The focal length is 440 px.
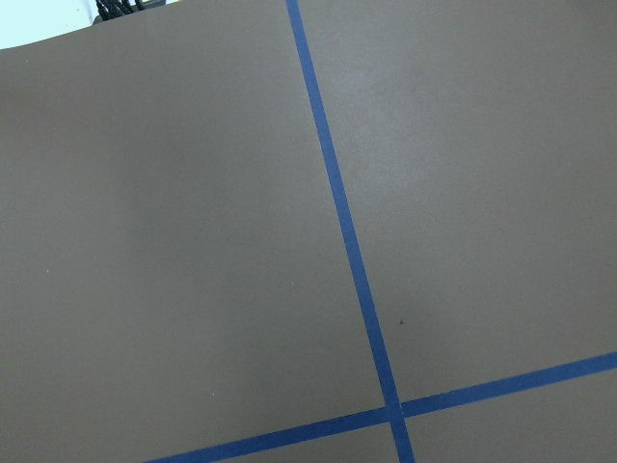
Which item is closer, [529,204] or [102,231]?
[529,204]

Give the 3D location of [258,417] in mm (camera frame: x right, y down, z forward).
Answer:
(-36, 134, 317)

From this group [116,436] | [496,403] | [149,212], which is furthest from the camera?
[149,212]

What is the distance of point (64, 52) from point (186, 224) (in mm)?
226

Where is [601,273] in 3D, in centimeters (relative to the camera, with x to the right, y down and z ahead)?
(20.8, 3.1, 31.6)

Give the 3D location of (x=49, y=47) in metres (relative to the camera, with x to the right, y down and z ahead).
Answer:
(-0.254, -0.178, 0.434)

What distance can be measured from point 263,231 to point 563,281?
0.736ft

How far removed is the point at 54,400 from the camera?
0.338 meters

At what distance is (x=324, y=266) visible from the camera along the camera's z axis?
0.341 meters

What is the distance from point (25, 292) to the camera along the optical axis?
365 millimetres

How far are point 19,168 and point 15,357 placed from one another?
0.546 feet

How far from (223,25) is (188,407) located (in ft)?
1.096

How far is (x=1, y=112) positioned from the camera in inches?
16.51

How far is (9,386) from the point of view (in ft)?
1.132

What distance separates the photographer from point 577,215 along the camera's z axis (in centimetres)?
32.9

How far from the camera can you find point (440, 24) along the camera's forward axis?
0.389 metres

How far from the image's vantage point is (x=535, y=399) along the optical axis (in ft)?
0.980

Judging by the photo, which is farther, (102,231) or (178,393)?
(102,231)

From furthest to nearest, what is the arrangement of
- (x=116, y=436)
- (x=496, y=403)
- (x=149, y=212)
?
(x=149, y=212) → (x=116, y=436) → (x=496, y=403)

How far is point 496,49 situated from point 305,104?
0.168 metres

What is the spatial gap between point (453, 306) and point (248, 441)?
17.5 cm

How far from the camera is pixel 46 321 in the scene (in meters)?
0.356

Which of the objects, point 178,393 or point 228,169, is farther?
point 228,169
